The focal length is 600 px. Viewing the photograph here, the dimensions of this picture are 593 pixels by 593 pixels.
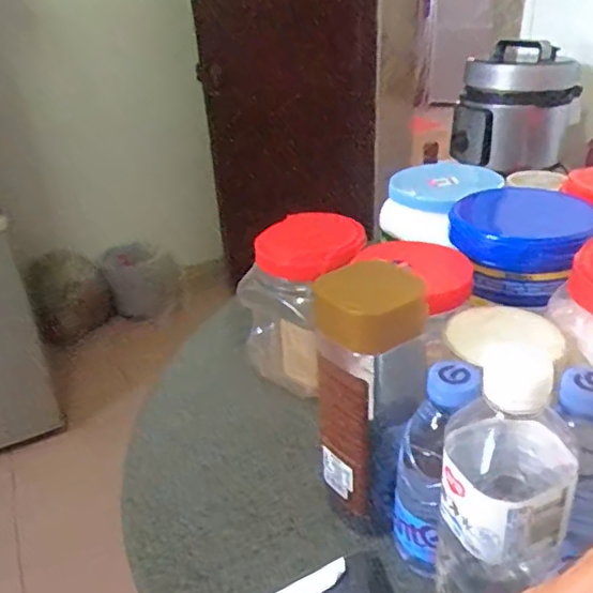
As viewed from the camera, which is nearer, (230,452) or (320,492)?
(320,492)

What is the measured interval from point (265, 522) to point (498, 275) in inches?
11.02

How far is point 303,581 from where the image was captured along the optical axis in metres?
0.300

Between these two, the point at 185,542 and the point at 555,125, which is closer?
the point at 185,542

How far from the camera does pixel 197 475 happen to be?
0.541 metres

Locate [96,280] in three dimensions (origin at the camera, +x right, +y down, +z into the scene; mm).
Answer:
(-619, -48, 1869)

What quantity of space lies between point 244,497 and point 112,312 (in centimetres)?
166.3

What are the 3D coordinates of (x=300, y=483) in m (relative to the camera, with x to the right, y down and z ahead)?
(0.003, 0.159, 0.514)

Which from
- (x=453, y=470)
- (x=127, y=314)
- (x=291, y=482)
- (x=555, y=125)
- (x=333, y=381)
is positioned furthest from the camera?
(x=127, y=314)

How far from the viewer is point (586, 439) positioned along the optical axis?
1.221ft

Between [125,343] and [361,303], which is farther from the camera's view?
[125,343]

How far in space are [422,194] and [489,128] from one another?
2.589 ft

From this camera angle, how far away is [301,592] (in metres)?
0.299

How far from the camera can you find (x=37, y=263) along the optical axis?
1823mm

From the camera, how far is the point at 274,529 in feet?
1.562

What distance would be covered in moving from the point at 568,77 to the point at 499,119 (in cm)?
20.7

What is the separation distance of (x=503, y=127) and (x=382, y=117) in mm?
1413

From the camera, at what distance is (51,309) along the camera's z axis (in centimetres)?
202.4

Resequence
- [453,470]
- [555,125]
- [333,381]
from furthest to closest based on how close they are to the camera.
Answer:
[555,125] > [333,381] > [453,470]

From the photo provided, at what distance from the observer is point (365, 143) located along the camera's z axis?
7.442 feet

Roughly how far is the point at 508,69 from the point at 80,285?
1314 millimetres

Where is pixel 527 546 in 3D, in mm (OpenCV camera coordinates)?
(121, 131, 317)

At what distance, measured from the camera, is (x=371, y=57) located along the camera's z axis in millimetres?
2408
